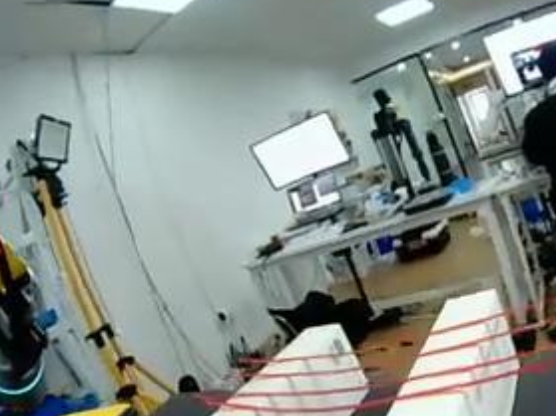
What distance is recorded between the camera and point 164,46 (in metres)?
3.361

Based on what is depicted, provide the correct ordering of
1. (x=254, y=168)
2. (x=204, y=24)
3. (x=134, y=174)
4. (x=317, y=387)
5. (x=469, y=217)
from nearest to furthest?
(x=317, y=387) → (x=134, y=174) → (x=204, y=24) → (x=254, y=168) → (x=469, y=217)

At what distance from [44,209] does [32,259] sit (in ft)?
1.044

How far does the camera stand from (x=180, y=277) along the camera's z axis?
2950 mm

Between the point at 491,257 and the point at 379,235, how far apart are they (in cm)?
156.7

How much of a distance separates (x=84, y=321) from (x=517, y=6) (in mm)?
6376

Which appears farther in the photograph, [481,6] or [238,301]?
[481,6]

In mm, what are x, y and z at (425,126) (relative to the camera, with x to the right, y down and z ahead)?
(2099, -1215, 5758)

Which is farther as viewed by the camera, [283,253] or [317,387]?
[283,253]

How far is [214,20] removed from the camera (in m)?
3.278

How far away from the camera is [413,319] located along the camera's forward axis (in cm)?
255.5

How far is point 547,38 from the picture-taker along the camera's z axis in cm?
167.8

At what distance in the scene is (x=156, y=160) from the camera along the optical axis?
10.270ft

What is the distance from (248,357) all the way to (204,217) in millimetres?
1138

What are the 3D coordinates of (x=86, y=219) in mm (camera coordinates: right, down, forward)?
(-1247, 58, 2517)

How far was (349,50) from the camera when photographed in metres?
5.367

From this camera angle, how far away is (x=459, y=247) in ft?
12.097

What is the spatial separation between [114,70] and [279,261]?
200.0 cm

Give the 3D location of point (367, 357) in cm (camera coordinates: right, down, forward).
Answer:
(50.6, 88.1, 232.3)

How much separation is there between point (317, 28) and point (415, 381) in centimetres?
446.9

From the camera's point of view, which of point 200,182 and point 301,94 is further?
point 301,94

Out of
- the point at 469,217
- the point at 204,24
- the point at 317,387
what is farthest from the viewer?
the point at 469,217

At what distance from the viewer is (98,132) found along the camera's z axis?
109.54 inches
